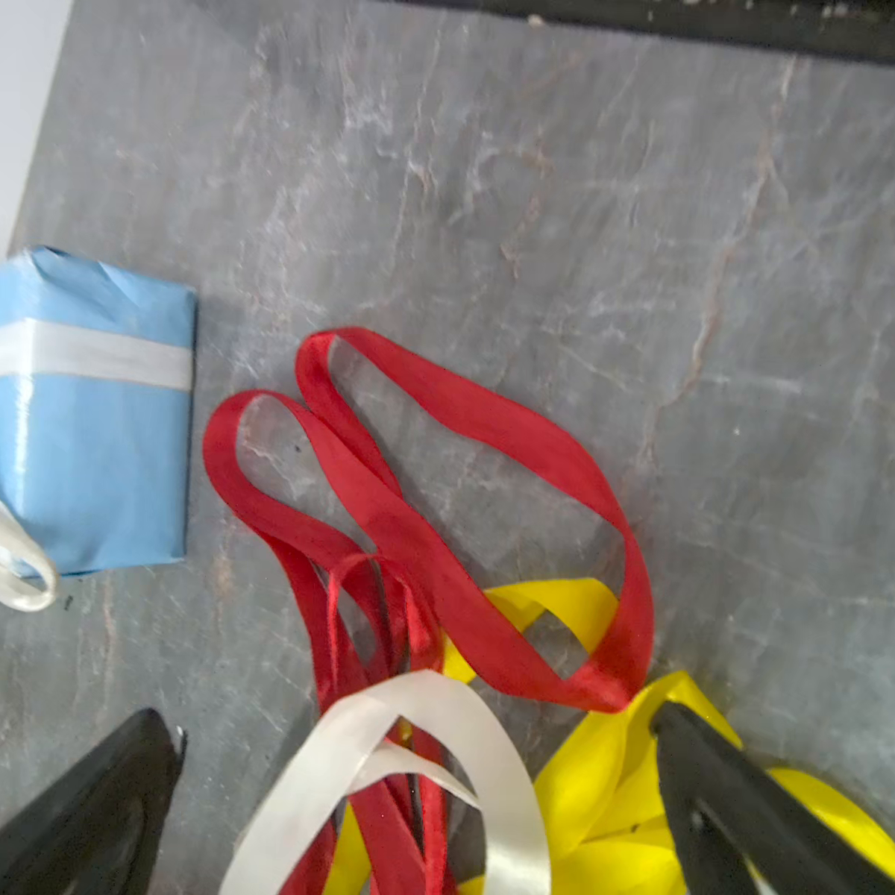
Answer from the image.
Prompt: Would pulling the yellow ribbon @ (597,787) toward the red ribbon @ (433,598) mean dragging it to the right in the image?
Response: no

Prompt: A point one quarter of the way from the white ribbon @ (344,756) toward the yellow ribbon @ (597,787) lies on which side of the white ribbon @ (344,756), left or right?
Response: right

